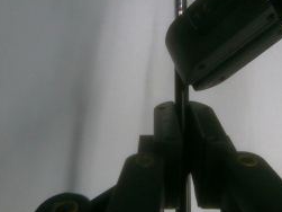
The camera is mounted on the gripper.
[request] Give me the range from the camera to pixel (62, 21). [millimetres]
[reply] approx. 142 mm
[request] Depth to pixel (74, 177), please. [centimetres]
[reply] approx. 13.5 cm
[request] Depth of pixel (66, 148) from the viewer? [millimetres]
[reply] approx. 135 mm
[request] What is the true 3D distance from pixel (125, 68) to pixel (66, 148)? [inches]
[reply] approx. 2.5 in
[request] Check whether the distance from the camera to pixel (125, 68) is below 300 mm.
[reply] yes
